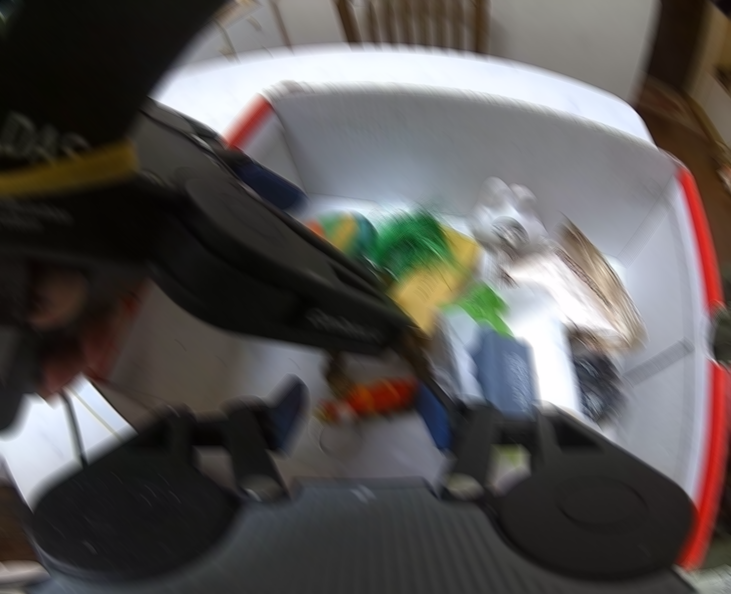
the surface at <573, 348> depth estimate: 16cm.
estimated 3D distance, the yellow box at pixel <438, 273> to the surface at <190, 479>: 17cm.
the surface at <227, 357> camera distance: 23cm.
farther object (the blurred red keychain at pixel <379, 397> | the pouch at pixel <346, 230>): The pouch.
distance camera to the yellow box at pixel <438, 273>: 20cm.
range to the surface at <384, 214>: 26cm.
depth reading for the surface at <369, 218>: 26cm.
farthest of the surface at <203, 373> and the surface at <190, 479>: The surface at <203, 373>.
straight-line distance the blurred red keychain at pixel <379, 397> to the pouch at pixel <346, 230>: 10cm.
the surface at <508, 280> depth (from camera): 19cm.
